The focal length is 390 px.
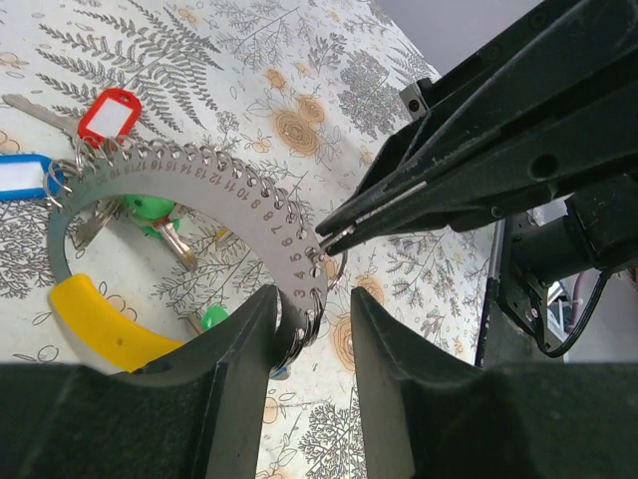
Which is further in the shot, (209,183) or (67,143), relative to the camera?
(67,143)

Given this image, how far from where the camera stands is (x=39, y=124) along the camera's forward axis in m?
0.191

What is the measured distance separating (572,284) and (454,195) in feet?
1.584

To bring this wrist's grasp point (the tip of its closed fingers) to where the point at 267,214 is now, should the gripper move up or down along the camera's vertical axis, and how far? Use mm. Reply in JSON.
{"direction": "up", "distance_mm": 30}

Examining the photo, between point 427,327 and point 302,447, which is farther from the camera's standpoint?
point 427,327

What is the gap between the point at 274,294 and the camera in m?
0.143

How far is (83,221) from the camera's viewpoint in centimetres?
17.8

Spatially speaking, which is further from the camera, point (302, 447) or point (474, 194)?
point (302, 447)

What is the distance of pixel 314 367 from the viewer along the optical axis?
225mm

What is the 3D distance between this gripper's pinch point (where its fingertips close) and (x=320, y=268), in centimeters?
1.1

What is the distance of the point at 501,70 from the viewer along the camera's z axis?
13.0 centimetres

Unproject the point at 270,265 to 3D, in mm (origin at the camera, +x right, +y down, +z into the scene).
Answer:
(-19, 8, 145)

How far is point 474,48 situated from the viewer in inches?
23.72

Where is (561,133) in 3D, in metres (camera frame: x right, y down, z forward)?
(0.080, -0.037, 0.127)

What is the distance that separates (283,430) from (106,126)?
18.7 centimetres

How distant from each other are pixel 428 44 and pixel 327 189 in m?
0.448

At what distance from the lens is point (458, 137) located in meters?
0.134

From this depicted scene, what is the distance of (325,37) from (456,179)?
34.7 centimetres

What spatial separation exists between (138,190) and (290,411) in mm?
133

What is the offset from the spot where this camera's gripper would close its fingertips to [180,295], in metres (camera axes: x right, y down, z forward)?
(-0.067, 0.007, 0.047)

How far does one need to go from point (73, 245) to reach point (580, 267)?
1.455 feet

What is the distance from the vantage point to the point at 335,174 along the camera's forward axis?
0.319 meters

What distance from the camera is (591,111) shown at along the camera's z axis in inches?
4.83

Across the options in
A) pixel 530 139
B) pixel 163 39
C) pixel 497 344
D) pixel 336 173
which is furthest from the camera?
pixel 497 344

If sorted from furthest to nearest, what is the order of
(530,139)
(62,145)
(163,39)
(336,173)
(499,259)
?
(499,259)
(336,173)
(163,39)
(62,145)
(530,139)

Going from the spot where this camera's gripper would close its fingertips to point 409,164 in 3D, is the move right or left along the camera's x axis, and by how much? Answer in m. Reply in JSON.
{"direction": "right", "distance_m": 0.035}

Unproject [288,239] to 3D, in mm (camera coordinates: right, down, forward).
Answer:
(-12, -2, 144)
